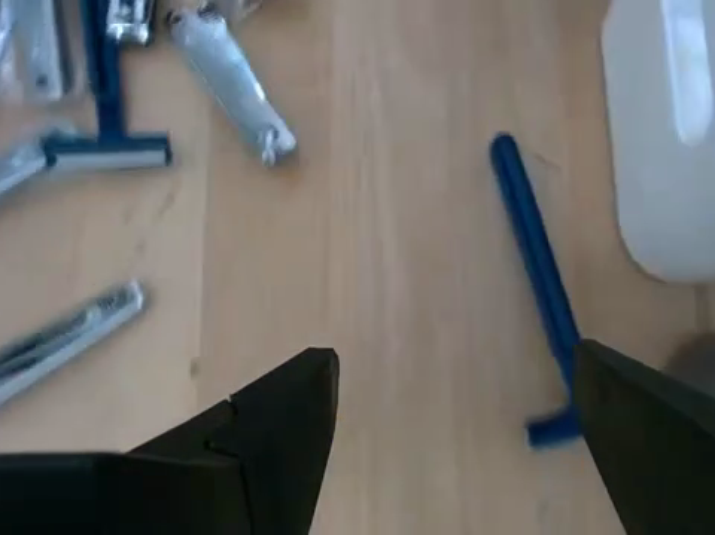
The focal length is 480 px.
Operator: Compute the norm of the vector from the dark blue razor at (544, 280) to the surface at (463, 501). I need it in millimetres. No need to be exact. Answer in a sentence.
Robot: The real-world distance between the dark blue razor at (544, 280) and the surface at (463, 501) is approximately 86 mm.
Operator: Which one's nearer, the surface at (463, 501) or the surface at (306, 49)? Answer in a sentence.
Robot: Of the surface at (463, 501) and the surface at (306, 49), the shallower in depth is the surface at (463, 501).
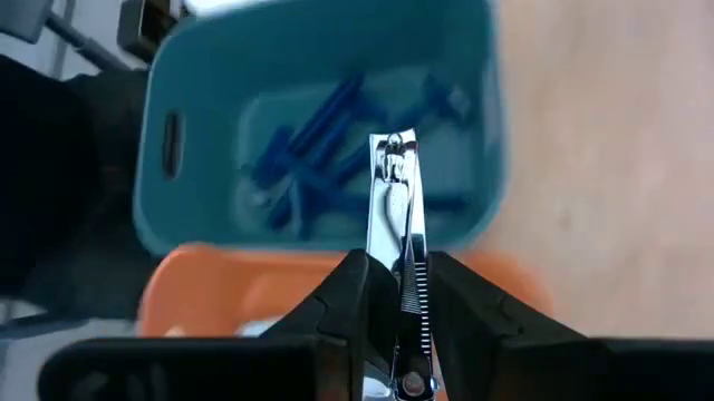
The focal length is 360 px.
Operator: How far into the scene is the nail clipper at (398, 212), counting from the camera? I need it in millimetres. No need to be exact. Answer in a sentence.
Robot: The distance from the camera to the nail clipper at (398, 212) comes out to 98 mm.
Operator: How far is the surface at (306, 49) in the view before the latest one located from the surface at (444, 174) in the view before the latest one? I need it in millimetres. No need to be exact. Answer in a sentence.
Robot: The estimated distance from the surface at (444, 174) in the view before the latest one to the surface at (306, 49) in the view before the latest one is 76 mm.
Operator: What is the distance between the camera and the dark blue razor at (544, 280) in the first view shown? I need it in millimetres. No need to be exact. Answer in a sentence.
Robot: The estimated depth of the dark blue razor at (544, 280) in the first view shown from the camera is 170 mm.
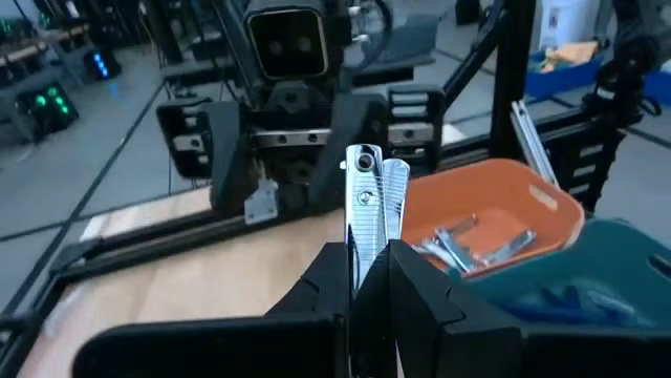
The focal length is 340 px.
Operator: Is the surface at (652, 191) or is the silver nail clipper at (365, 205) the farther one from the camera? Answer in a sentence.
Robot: Given the surface at (652, 191) and the silver nail clipper at (365, 205), the farther one from the lens is the surface at (652, 191).
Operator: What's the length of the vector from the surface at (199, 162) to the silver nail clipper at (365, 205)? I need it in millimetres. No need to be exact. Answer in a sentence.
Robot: The silver nail clipper at (365, 205) lies at a distance from the surface at (199, 162) of about 170 mm.
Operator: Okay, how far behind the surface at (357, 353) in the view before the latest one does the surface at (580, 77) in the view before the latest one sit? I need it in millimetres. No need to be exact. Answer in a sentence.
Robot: The camera's distance to the surface at (580, 77) in the view before the latest one is greater than its distance to the surface at (357, 353) in the view before the latest one by 151 mm.
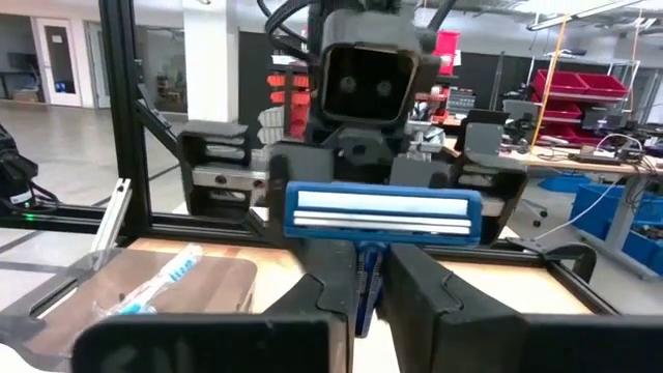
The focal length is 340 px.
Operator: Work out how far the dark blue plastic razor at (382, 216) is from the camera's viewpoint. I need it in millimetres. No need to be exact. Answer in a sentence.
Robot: The dark blue plastic razor at (382, 216) sits 86 mm from the camera.
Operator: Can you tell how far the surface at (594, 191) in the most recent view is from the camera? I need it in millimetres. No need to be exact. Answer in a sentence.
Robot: Looking through the camera, the surface at (594, 191) in the most recent view is about 2837 mm away.
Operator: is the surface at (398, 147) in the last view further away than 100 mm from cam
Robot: yes
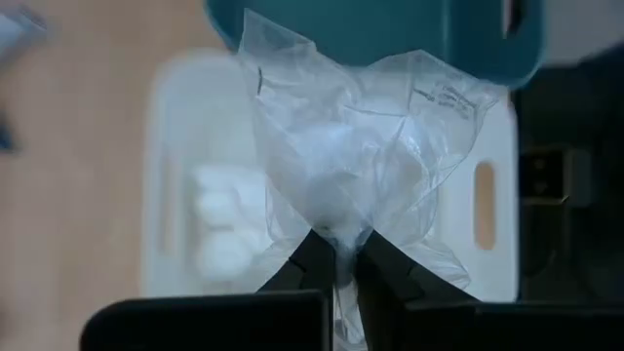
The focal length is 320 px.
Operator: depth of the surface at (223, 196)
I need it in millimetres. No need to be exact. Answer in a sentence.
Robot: The depth at the surface at (223, 196) is 212 mm.
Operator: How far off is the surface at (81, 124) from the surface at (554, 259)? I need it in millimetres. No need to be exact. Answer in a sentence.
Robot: The distance of the surface at (554, 259) from the surface at (81, 124) is about 371 mm.
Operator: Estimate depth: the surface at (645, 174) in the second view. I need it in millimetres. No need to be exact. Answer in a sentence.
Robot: From where the picture was taken, the surface at (645, 174) in the second view is about 199 mm away.
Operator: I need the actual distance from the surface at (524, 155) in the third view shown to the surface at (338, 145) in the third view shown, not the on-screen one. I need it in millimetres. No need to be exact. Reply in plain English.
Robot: Straight-line distance, the surface at (524, 155) in the third view shown to the surface at (338, 145) in the third view shown: 455 mm.
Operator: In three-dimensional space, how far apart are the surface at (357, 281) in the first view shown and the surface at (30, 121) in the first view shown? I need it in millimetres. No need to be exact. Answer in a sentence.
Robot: The surface at (30, 121) in the first view shown lies at a distance from the surface at (357, 281) in the first view shown of about 143 mm.
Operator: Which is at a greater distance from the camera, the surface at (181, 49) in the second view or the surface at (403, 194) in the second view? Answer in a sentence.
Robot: Between the surface at (403, 194) in the second view and the surface at (181, 49) in the second view, the one that lies farther from the camera is the surface at (181, 49) in the second view.
